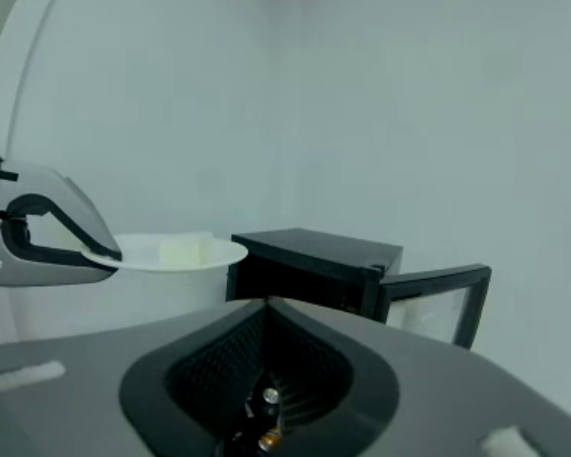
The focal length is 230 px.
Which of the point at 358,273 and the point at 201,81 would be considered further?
the point at 201,81

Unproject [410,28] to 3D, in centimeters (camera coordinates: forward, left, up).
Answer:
(65.5, -52.5, 77.9)

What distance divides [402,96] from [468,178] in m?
0.382

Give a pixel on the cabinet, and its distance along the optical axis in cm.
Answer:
(315, 261), 49.1 cm

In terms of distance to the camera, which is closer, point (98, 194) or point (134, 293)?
point (98, 194)

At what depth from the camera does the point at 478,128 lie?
0.606 m

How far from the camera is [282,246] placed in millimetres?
562

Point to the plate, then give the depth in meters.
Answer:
(181,253), 0.174 meters

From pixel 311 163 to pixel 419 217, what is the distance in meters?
0.485

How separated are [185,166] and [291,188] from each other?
477mm

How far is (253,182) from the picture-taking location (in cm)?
100.2

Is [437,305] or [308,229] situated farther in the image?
[308,229]

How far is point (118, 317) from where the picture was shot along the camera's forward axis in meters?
0.643

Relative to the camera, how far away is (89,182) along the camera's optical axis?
1.701ft

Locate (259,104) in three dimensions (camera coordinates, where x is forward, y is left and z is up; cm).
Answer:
(94.6, 11.5, 56.4)

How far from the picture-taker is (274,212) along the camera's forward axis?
1.065 meters

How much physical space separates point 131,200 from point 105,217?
0.310 ft

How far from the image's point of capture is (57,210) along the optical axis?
0.121 meters

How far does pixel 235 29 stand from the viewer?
2.488ft
